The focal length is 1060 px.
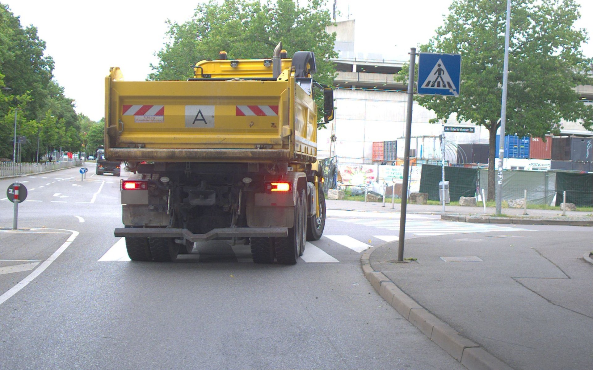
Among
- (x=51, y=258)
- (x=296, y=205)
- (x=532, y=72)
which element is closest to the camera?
(x=296, y=205)

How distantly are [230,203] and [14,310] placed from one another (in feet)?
15.3

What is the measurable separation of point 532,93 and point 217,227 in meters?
33.0

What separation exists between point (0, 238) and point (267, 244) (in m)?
6.51

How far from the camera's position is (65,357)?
7.96 metres

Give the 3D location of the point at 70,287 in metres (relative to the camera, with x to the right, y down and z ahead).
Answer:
(-2.59, 1.22, 12.24)

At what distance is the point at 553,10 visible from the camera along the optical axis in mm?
46471

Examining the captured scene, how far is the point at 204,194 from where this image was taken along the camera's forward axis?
1421 cm

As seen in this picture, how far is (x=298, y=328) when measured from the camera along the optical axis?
30.8 ft

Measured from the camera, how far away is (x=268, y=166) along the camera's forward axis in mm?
14471

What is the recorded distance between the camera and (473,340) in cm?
826

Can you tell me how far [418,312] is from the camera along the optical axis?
9699 millimetres

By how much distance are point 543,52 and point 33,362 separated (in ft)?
135

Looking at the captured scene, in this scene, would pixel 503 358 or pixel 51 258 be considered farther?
pixel 51 258

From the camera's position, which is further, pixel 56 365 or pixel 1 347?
pixel 1 347

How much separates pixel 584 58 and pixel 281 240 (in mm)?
34689

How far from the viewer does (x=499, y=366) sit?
7.18 metres

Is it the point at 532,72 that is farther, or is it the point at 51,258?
the point at 532,72

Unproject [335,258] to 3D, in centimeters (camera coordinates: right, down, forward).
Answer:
(64, 119, 1653)

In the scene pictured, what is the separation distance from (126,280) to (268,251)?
94.1 inches

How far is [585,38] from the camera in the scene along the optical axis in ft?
153

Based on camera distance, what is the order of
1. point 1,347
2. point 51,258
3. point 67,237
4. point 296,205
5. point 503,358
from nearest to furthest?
point 503,358 → point 1,347 → point 296,205 → point 51,258 → point 67,237

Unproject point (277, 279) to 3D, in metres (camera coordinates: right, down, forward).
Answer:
(-0.22, 1.23, 13.28)
